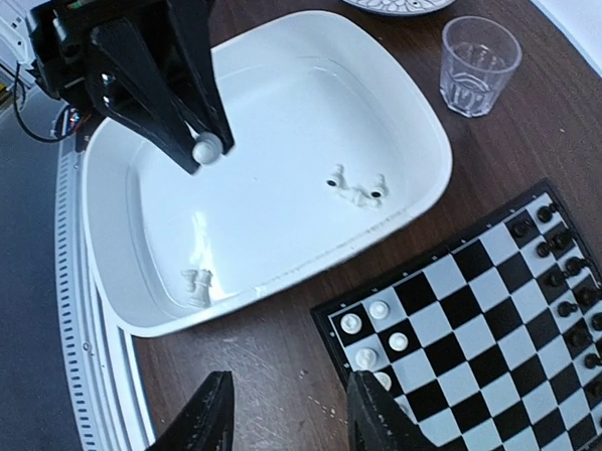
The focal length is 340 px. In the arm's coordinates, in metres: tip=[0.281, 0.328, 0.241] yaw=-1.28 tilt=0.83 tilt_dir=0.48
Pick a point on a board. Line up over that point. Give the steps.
Board: at (491, 374)
Where the gripper would land: (340, 356)
Offset right in the picture ≈ 0.139 m
Offset up in the picture ≈ -0.034 m
Picture right, in the arm's axes = (cos(yaw), sin(yaw)) = (cos(-1.28), sin(-1.28)) = (0.287, -0.958)
Picture up, in the arm's axes = (-sin(yaw), cos(yaw)) = (0.958, 0.287)
Move = offset right × picture right + offset up × picture up = 0.139 × (0.287, -0.958) + (-0.034) × (0.958, 0.287) = (0.007, -0.143) m
New position = tip + move = (0.281, 0.328) + (0.007, -0.143) = (0.288, 0.185) m
Distance to move = √(0.007² + (-0.143)²) = 0.143 m
Lined up to begin with (within 0.02 m)? 0.143 ≥ 0.02, so no
